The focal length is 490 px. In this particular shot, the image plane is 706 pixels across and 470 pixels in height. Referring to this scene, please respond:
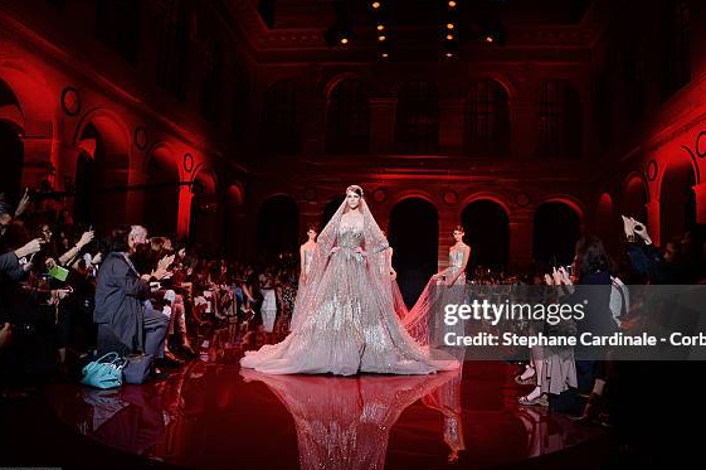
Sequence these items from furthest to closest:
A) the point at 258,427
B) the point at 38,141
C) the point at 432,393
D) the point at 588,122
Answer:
1. the point at 588,122
2. the point at 38,141
3. the point at 432,393
4. the point at 258,427

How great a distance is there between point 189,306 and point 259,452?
609 cm

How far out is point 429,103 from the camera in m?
18.4

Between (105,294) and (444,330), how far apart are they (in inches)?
190

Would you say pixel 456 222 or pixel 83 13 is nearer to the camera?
pixel 83 13

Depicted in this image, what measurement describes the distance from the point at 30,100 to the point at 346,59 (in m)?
11.9

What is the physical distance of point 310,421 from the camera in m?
3.50

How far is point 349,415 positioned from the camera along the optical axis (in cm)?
369

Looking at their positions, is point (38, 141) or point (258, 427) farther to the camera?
point (38, 141)

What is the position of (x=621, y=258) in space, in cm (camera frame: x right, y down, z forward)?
(733, 65, 1324)

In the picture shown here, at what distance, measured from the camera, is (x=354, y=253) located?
5624 millimetres

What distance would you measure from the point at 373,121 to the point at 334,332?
1398 cm

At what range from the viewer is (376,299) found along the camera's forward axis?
5520mm

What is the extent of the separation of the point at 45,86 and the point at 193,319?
15.8 feet

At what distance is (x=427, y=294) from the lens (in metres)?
7.16

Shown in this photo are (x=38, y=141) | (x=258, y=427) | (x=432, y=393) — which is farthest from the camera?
(x=38, y=141)

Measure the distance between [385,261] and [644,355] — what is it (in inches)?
146

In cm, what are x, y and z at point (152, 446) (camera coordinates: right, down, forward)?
(-120, 127, 294)

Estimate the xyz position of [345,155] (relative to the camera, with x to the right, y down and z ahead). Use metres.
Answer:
(-0.28, -2.94, 18.10)

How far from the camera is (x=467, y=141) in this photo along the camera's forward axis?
1827 cm

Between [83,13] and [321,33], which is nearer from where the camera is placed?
[83,13]

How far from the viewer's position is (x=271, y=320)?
12.4 m

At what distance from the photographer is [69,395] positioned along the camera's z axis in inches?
168
